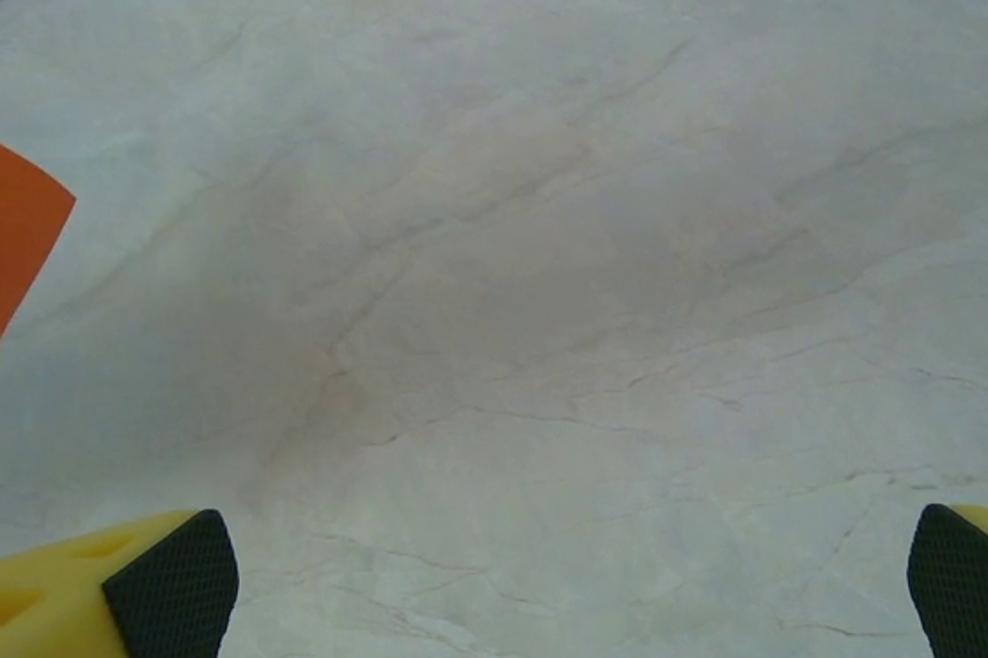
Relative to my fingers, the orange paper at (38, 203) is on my left.
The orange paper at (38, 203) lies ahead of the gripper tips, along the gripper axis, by 25.4 centimetres.
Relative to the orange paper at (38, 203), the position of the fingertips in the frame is lower.
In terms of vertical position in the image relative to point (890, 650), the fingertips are further up.
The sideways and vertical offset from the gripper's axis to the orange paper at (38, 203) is 26.0 centimetres left and 4.4 centimetres down.
